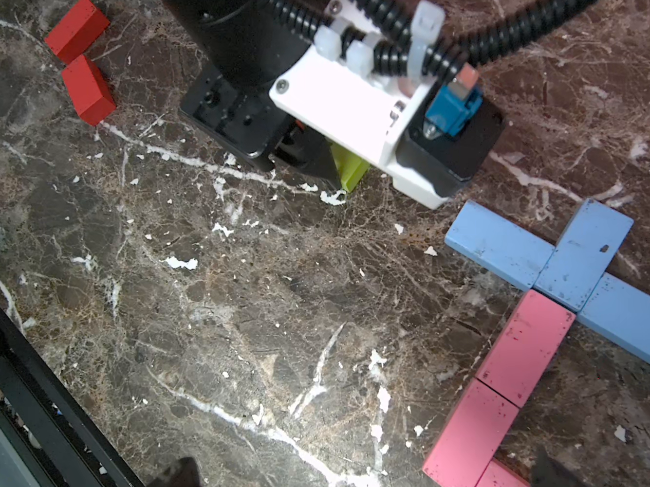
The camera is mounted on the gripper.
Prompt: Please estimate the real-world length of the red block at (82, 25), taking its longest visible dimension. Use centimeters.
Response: Approximately 6 cm.

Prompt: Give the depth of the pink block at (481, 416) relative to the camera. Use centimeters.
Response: Approximately 19 cm.

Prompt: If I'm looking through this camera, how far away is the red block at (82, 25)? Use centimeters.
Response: Approximately 33 cm.

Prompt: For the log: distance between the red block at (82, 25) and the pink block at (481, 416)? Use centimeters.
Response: Approximately 49 cm.

